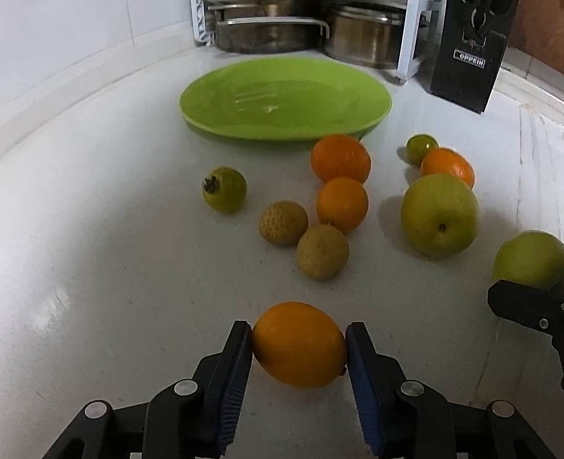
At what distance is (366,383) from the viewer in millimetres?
80

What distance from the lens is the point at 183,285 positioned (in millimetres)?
169

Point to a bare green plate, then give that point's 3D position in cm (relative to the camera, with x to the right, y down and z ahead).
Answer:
[287, 108], at (0.5, -12.4, 30.3)

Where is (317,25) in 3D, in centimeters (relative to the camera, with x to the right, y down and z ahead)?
(5.6, -35.1, 44.9)

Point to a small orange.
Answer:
(298,353)

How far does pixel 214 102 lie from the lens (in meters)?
0.31

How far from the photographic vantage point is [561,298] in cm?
8.9

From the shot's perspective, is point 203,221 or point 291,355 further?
point 203,221

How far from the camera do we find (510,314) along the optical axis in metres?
0.12

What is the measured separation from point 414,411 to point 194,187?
0.21 m

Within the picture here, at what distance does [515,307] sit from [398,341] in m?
0.06

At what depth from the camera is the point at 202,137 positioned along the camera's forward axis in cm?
27.5

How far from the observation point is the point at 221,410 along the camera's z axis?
68 mm

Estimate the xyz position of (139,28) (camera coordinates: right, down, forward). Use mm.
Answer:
(-254, -357, 422)

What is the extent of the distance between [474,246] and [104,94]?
1.672 feet

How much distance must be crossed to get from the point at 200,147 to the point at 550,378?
31.7 centimetres

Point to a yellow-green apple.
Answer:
(440, 217)

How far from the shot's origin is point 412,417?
6.3cm

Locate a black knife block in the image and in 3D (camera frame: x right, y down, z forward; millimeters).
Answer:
(474, 40), at (235, -245, 282)

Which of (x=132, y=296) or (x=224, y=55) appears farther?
(x=224, y=55)

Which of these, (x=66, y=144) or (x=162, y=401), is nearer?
(x=162, y=401)
